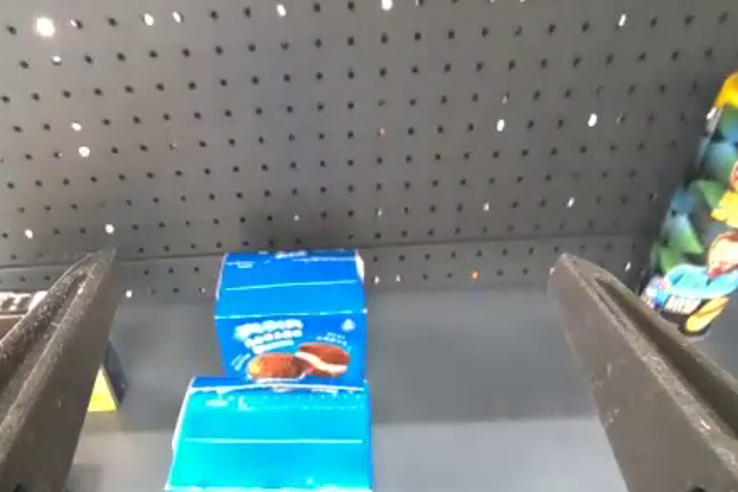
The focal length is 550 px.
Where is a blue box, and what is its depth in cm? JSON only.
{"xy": [268, 486], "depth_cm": 29.7}
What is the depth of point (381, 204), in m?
0.500
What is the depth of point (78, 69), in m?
0.430
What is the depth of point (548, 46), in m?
0.423
